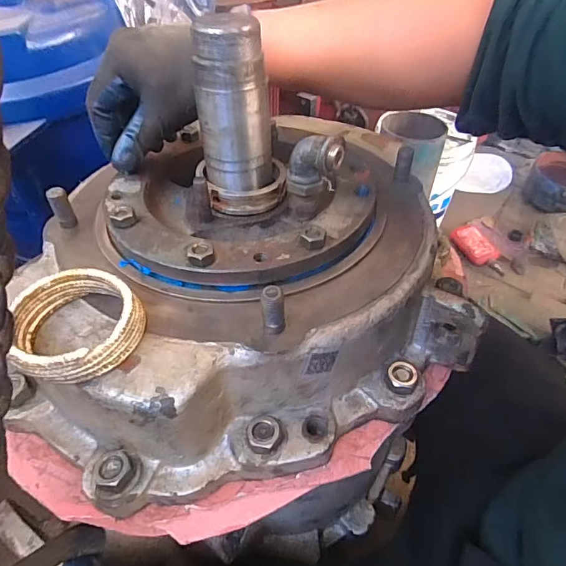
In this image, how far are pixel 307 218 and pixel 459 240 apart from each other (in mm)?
1079

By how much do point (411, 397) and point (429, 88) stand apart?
27.9 cm

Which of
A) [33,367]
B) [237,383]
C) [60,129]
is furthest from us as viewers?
[60,129]

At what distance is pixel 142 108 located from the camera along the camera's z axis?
0.369m

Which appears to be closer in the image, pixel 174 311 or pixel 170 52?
pixel 174 311

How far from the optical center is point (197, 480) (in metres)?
0.302

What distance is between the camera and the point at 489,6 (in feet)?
1.160

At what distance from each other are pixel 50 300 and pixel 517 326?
1109 millimetres

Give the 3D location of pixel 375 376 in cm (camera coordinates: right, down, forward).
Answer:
(7.7, 7.7, 35.3)

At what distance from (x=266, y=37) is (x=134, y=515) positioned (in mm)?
386

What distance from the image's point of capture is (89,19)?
538 mm

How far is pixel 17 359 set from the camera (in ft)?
0.846

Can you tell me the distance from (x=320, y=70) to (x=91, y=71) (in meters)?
0.338

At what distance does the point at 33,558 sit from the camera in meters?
0.288

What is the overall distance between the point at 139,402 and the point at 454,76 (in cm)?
37.6

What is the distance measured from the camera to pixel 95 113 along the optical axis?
0.374 metres

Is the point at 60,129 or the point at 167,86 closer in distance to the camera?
the point at 167,86

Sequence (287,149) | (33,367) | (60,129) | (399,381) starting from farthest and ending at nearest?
(60,129) → (287,149) → (399,381) → (33,367)

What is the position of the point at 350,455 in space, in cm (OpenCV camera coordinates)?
(5.2, 13.3, 32.8)

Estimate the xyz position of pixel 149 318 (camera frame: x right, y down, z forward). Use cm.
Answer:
(-9.6, 2.5, 30.7)

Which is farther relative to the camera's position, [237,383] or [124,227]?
[124,227]

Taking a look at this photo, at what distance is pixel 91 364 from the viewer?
0.265 m

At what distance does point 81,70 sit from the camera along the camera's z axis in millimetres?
541
